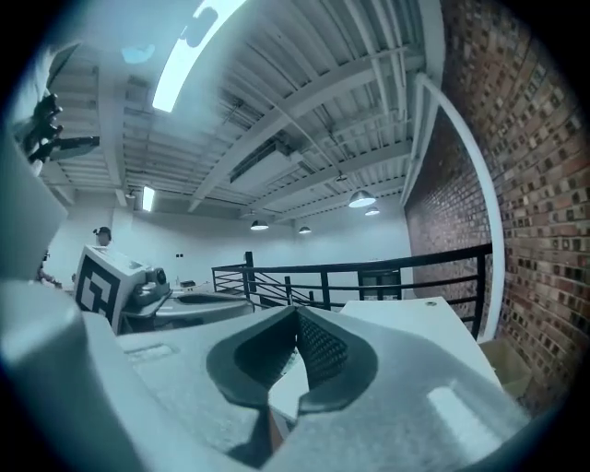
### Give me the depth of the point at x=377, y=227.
About 524.7 cm

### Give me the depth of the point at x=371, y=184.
About 414.9 cm

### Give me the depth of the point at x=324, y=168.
About 304.7 cm

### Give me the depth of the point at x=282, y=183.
About 361.8 cm

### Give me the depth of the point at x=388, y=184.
About 388.4 cm

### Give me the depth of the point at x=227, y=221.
About 460.6 cm

